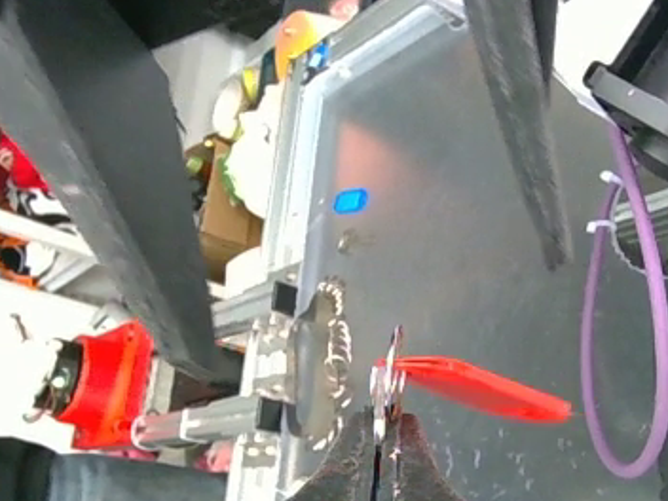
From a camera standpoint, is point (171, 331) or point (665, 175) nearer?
point (171, 331)

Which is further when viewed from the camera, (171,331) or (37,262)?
(37,262)

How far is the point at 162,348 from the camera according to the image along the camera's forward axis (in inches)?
5.14

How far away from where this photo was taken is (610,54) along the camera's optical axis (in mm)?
327

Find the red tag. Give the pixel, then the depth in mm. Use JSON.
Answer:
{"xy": [482, 388], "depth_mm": 143}

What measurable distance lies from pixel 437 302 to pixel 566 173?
0.141 metres

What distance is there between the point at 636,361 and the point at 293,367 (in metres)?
0.363

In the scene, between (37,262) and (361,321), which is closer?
(361,321)

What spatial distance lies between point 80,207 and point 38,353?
0.822 metres

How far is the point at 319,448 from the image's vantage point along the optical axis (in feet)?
2.105

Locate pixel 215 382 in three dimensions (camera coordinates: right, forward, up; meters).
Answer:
(-0.125, 0.805, -0.142)

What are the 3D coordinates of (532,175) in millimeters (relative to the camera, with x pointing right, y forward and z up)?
(30, 112, 11)

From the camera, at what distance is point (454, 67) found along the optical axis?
668 millimetres

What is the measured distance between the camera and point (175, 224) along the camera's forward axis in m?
0.143

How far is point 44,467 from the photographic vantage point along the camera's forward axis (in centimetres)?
108.8

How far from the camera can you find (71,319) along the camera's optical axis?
6.984 ft

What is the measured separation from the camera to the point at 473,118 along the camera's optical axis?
0.622m

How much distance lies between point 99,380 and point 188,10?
31.31 inches
